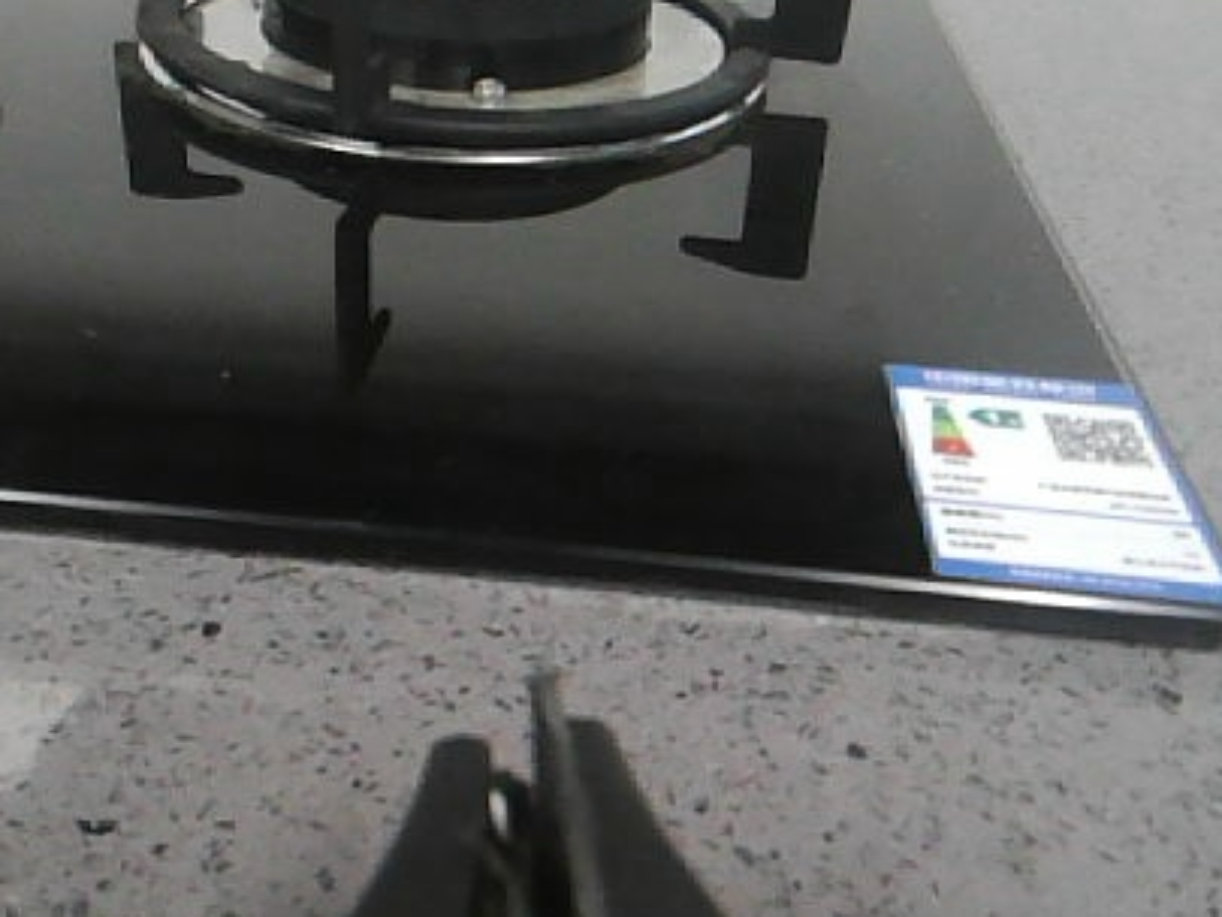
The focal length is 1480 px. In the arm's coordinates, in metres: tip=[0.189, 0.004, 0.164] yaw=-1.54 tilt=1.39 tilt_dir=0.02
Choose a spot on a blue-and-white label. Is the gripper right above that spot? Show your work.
Blue-and-white label: at (1057, 484)
Going straight down, the gripper lands: below the picture
Gap right in the picture ≈ 0.090 m
Gap up in the picture ≈ 0.125 m
Picture right, in the arm's axes = (cos(yaw), sin(yaw)) = (cos(-1.54), sin(-1.54)) = (0.031, -1.000)
Picture up, in the arm's axes = (-sin(yaw), cos(yaw)) = (1.000, 0.031)
Move = gap right × picture right + gap up × picture up = 0.090 × (0.031, -1.000) + 0.125 × (1.000, 0.031) = (0.128, -0.086) m
Goal = tip + move = (0.189, 0.004) + (0.128, -0.086) = (0.317, -0.082) m
Distance to move = √(0.128² + (-0.086)²) = 0.154 m
Lined up (within 0.02 m)? 0.154 ≥ 0.02, so no
